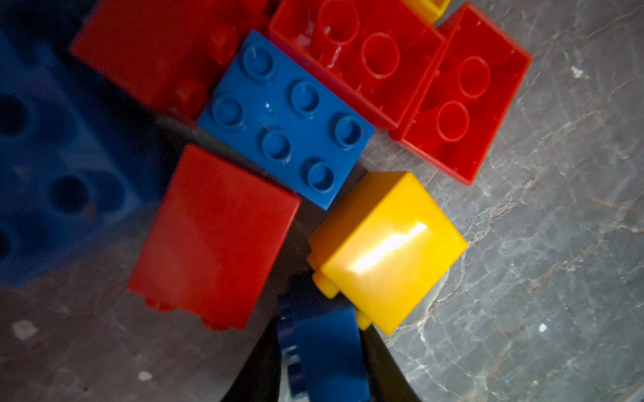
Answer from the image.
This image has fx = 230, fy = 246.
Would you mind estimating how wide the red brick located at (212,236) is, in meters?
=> Approximately 0.031 m.
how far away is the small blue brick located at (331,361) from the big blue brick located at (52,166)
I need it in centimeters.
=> Looks like 8.2 cm.
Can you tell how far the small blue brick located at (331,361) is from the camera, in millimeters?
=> 70 mm or so.
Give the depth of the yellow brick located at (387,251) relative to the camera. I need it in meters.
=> I'd say 0.069 m.
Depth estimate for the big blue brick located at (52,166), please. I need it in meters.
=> 0.045 m or so.
